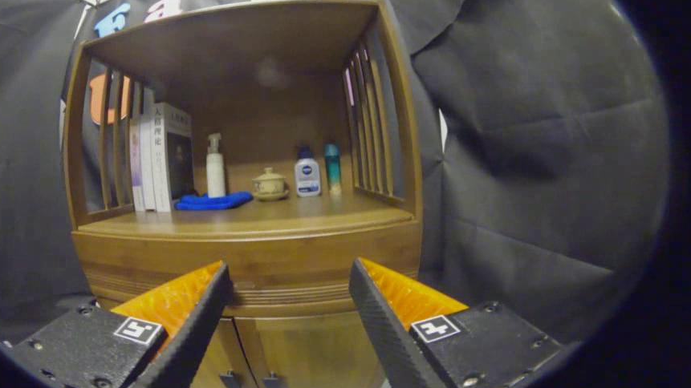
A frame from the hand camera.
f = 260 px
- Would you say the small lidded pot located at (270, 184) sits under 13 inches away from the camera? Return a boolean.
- false
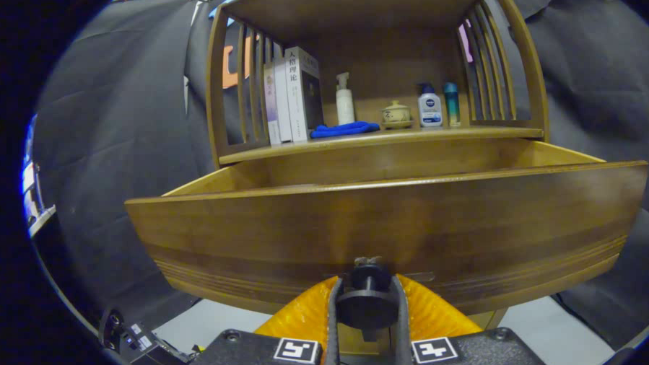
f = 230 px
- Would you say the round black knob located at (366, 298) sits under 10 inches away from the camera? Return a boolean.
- true
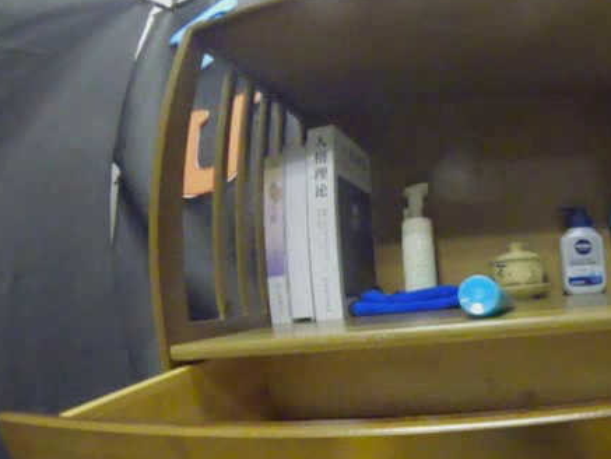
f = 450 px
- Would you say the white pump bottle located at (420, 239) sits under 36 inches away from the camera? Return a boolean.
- true
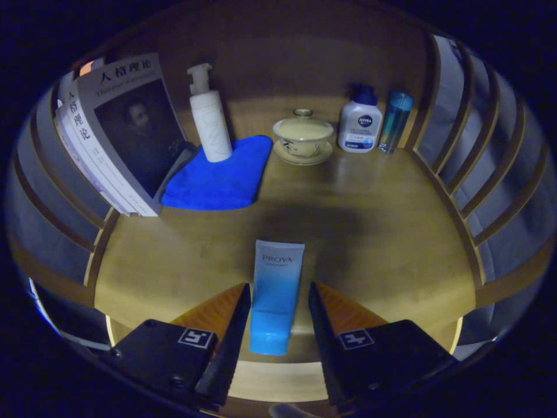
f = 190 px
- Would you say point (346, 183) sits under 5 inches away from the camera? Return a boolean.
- false
